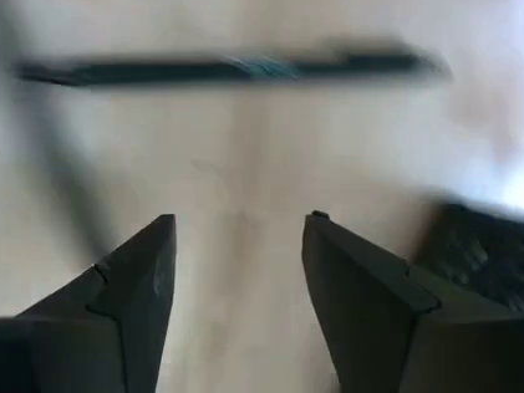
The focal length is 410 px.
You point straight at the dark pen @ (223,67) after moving 0.2 inches left and 1.5 inches up.
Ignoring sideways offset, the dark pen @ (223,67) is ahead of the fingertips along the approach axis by 2.1 inches.
